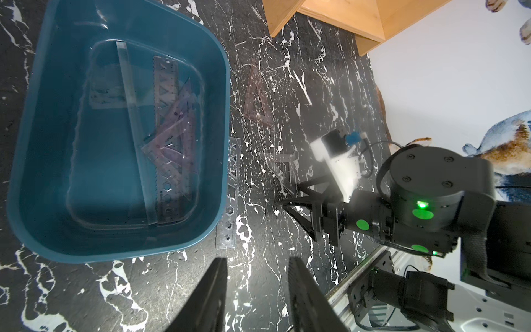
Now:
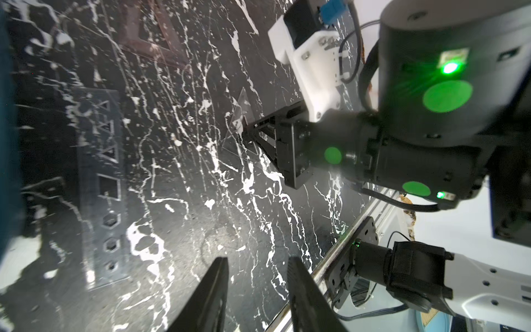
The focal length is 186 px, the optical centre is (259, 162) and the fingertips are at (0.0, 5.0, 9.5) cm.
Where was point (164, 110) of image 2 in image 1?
[259, 150]
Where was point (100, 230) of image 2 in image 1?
[225, 215]
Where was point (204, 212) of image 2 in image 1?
[273, 217]
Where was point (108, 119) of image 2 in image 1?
[235, 154]
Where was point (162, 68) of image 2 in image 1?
[260, 126]
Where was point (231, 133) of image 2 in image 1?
[292, 168]
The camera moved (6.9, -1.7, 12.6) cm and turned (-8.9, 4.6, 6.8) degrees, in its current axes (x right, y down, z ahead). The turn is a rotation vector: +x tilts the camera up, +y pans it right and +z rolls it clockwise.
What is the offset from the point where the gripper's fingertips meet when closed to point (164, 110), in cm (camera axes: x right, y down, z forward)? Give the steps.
Match in image 1: (259, 150)
Lens distortion: small
Corrected for the turn = (259, 150) rotated by (8.9, -4.6, -6.8) degrees = (241, 121)
Parallax in x = 241 - 164 = 77 px
Pixels from centre = 241 - 259 = -18 px
Depth = (focal length * move right - pixels from centre * move ahead) / parallax = (186 * 6.9 - (-18) * 12.6) / 77 = (1283.4 - (-226.8)) / 77 = 1510.2 / 77 = 19.6 cm
Right of the camera ≈ -9.9 cm
Down from the camera ≈ -5.2 cm
From the fingertips = (right, down, depth) - fingertips = (-9.9, -5.2, 19.6) - (0.0, 5.0, 9.5) = (-9.9, -10.2, 10.1) cm
Between the fingers? no
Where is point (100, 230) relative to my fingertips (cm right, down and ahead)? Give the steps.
Match in image 1: (225, 215)
Lens distortion: small
Corrected for the turn = (225, 215) rotated by (8.9, -4.6, -6.8) degrees = (215, 190)
Parallax in x = 215 - 100 = 115 px
Pixels from centre = 215 - 259 = -44 px
Depth = (focal length * move right - pixels from centre * move ahead) / parallax = (186 * 6.9 - (-44) * 12.6) / 115 = (1283.4 - (-554.4)) / 115 = 1837.8 / 115 = 16.0 cm
Right of the camera ≈ -13.7 cm
Down from the camera ≈ 5.5 cm
From the fingertips = (right, down, depth) - fingertips = (-13.7, 5.5, 16.0) - (0.0, 5.0, 9.5) = (-13.7, 0.5, 6.5) cm
Between the fingers? no
